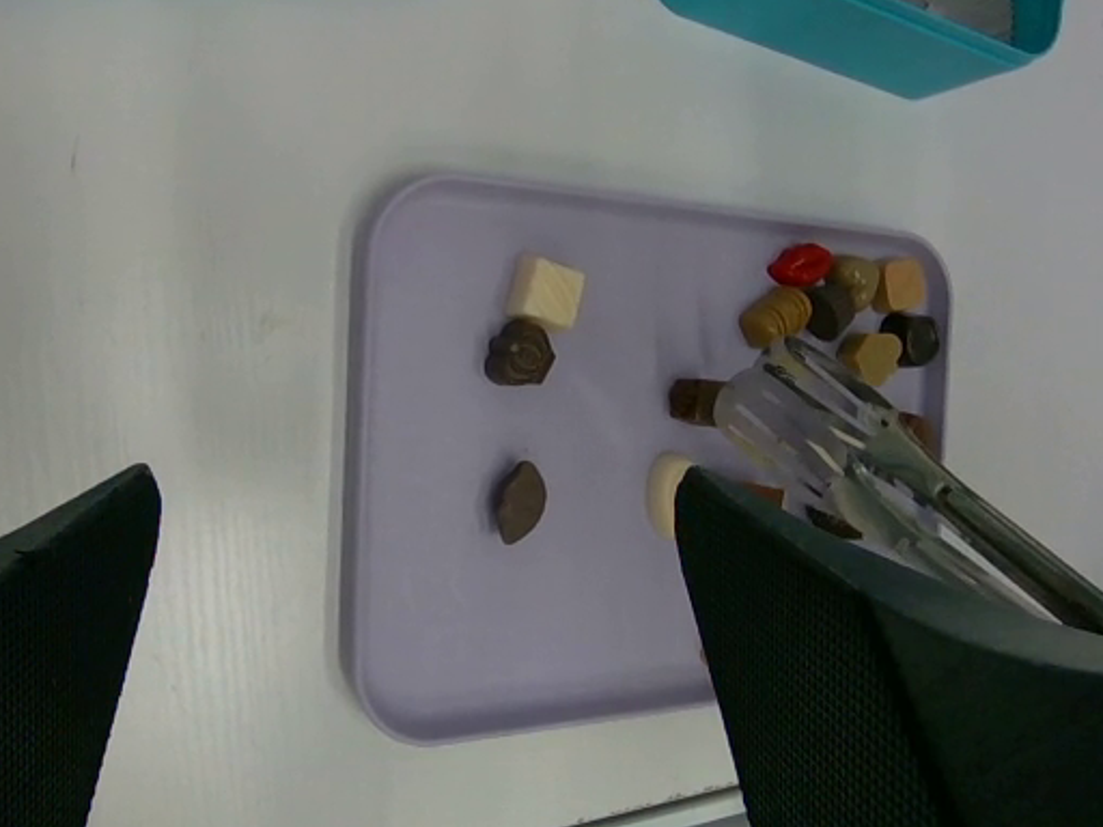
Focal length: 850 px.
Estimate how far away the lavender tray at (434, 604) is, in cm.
36.7
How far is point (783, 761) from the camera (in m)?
0.107
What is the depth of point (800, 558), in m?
0.102
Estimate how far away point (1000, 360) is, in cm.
45.3
